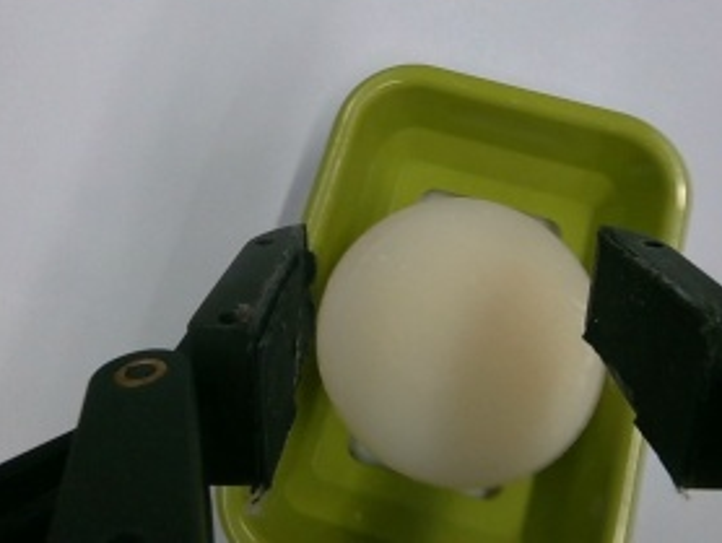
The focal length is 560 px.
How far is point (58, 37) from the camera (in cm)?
19.2
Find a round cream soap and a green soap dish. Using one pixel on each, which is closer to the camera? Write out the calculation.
Round cream soap: at (460, 367), depth ≈ 11.8 cm
Green soap dish: at (450, 133), depth ≈ 16.3 cm
Depths: 11.8 < 16.3
Closer: round cream soap
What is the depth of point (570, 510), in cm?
13.5
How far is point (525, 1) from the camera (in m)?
0.19
